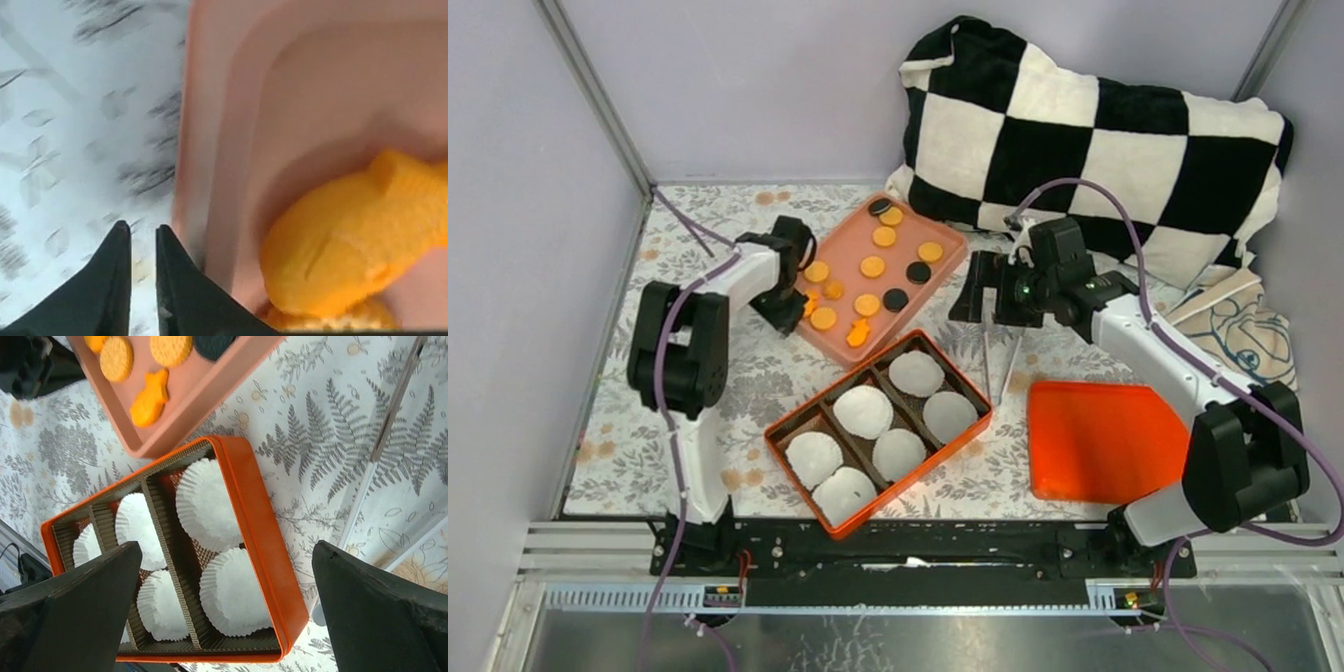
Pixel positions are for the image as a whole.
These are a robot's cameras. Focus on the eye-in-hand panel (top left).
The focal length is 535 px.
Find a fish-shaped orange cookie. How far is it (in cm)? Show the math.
Position in the image: (368, 227)
Edge pixels: (358, 171), (408, 268)
Size in pixels = √((408 - 358)² + (268 - 171)²) = 109 px
Physical size ≈ 2.7 cm
Depth = focal length × physical size / size in pixels = 535 × 2.7 / 109 = 13.3 cm
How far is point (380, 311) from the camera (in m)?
0.149
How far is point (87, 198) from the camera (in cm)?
15.5
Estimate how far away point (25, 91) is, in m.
0.140
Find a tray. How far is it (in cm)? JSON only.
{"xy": [394, 62], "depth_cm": 12.8}
